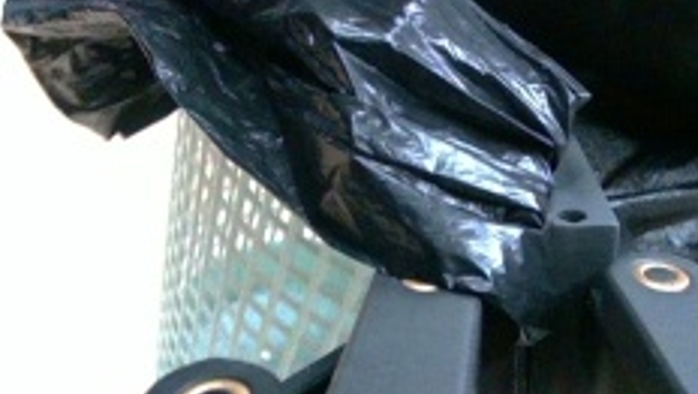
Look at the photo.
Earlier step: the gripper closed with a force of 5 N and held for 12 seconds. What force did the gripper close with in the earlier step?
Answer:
The gripper closed with a force of 5 N.
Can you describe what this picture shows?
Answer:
Crumpled black plastic hangs over dark gripper parts, with a pale lattice-sided object behind it against a bright white background.
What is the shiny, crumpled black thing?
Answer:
A plastic bag
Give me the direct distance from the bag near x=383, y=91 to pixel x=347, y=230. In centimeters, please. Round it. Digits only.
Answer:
2
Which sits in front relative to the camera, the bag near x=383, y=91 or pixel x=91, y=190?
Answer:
bag near x=383, y=91
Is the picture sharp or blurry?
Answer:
Somewhat blurry
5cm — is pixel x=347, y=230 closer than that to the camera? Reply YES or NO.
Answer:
NO.
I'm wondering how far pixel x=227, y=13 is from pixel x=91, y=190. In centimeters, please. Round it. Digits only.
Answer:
38
